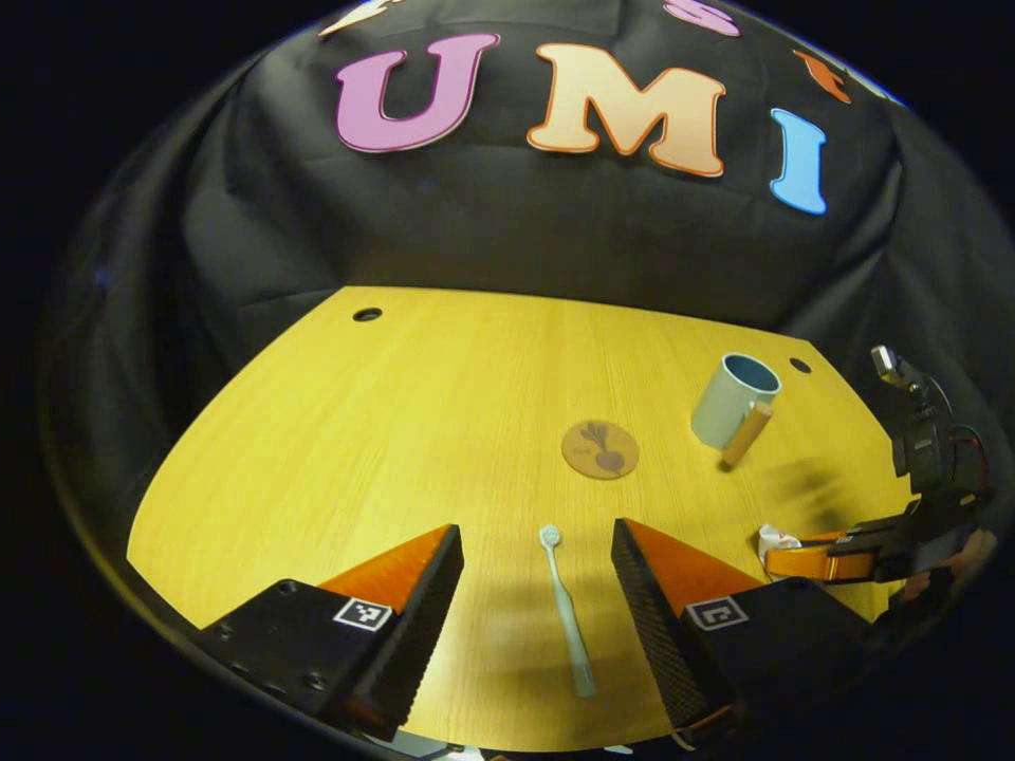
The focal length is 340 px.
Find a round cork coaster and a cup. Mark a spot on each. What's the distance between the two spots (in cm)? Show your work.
Round cork coaster: pixel (600, 450), depth ≈ 34.1 cm
Cup: pixel (713, 419), depth ≈ 34.2 cm
Offset in the image plane ≈ 13.5 cm
Depth offset = 34.2 − 34.1 = 0.1 cm
Distance = √(offset in the image plane² + depth offset²) = √(13.5² + 0.1²) = 13.5 cm
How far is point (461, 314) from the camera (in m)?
0.550
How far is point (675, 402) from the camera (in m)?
0.420
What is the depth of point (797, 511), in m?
0.274
